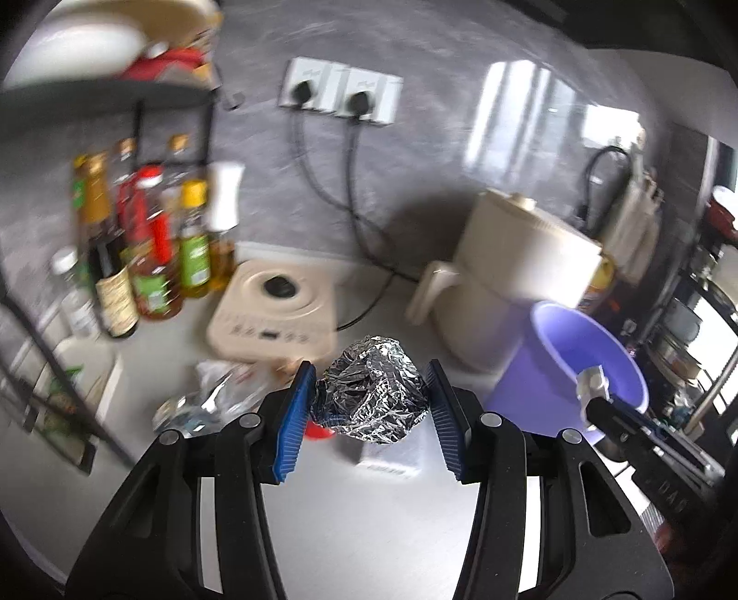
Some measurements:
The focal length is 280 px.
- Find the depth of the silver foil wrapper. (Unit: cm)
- 10.1 cm.
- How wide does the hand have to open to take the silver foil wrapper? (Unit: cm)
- I'd say 4.4 cm.
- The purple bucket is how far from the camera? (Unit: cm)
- Its depth is about 33.7 cm.
